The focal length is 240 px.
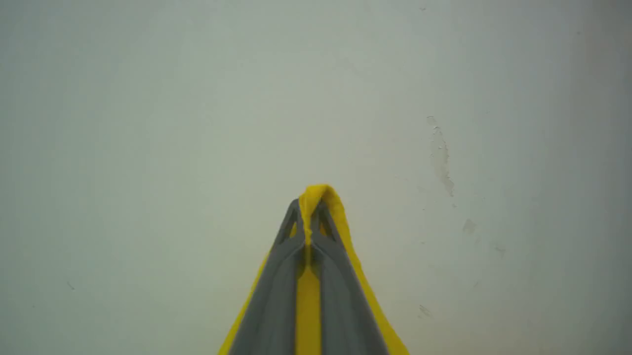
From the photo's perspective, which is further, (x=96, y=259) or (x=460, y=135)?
(x=460, y=135)

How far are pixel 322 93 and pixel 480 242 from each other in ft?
0.97

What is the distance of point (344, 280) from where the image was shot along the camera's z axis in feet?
0.21

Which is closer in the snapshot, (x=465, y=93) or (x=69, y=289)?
(x=69, y=289)

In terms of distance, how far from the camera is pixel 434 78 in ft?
1.13

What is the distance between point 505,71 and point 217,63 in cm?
41.3

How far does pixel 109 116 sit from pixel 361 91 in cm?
32.7

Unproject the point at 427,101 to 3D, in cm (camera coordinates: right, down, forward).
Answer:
(15.9, -9.7, 34.1)

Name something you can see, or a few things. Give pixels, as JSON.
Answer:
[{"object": "garment", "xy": [308, 296]}]

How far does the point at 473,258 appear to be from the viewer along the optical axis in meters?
0.32

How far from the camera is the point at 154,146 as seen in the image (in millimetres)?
308

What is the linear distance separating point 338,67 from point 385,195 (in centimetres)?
18.7

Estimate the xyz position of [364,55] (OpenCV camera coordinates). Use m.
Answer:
(0.070, -0.162, 0.340)

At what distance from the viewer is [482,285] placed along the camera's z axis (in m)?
0.31

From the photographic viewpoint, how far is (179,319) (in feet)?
0.96

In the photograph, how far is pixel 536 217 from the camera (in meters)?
0.34

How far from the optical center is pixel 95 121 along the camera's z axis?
0.29 meters
